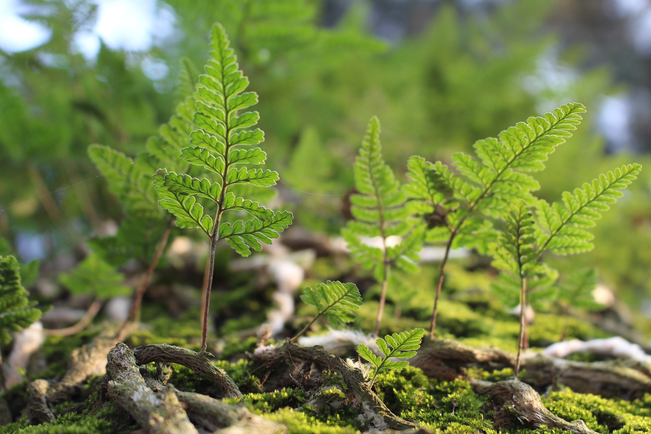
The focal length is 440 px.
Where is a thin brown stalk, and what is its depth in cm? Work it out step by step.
Position in the image: (144, 282)
Endpoints: (119, 340), (172, 221)
Span in the image = sqrt((172 - 119)**2 + (340 - 221)**2) = 130 px
Actual span ~ 6.0 cm
Distance = focal length * actual span / span in the image = 440 * 6.0 / 130 = 20.3 cm
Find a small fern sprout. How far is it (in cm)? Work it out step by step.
Position in the image: (224, 164)
Endpoints: (206, 346), (219, 26)
Span in the image = sqrt((219 - 206)**2 + (346 - 26)**2) = 320 px
Actual span ~ 10.7 cm
Distance = focal length * actual span / span in the image = 440 * 10.7 / 320 = 14.7 cm
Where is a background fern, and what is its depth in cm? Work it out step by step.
Position in the image: (485, 183)
Endpoints: (426, 235), (575, 103)
Span in the image = sqrt((575 - 426)**2 + (235 - 103)**2) = 199 px
Actual span ~ 7.9 cm
Distance = focal length * actual span / span in the image = 440 * 7.9 / 199 = 17.5 cm
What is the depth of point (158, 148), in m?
0.19
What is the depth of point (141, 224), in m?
0.20
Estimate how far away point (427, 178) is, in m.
0.18
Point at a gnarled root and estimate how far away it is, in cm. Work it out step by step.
Position in the image: (189, 363)
Endpoints: (137, 347), (241, 394)
Span in the image = sqrt((241 - 137)**2 + (394 - 347)**2) = 114 px
Actual span ~ 4.1 cm
Distance = focal length * actual span / span in the image = 440 * 4.1 / 114 = 15.8 cm
